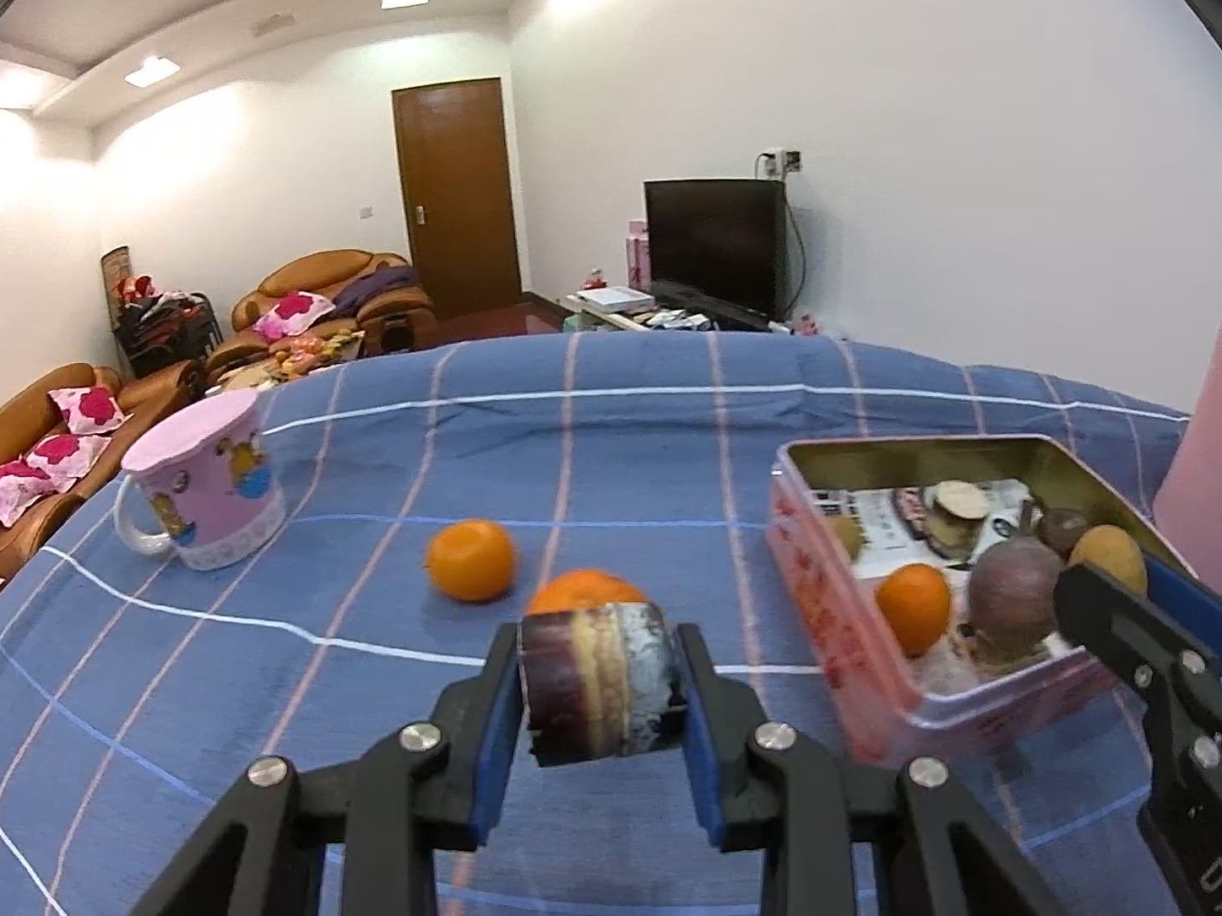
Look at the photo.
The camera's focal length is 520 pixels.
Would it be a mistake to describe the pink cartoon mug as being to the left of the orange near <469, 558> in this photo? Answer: no
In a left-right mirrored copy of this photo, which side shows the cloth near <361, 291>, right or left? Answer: right
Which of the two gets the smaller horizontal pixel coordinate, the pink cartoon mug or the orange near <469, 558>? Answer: the pink cartoon mug
